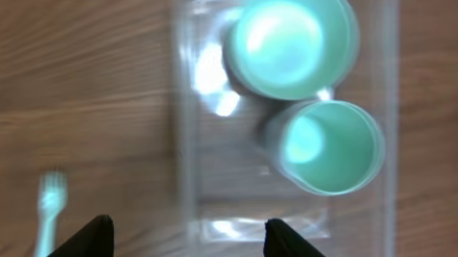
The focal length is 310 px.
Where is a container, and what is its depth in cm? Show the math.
Position in the image: (236, 193)
Edge pixels: (178, 118), (396, 118)
Size in pixels = 396 − 178 = 218 px
True size ≈ 25.9 cm
Distance = focal length × true size / size in pixels = 310 × 25.9 / 218 = 36.8 cm
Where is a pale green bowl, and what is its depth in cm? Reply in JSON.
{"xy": [294, 40], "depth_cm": 34.5}
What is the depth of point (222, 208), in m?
0.38
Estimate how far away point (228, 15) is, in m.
0.36
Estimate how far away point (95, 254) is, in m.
0.08
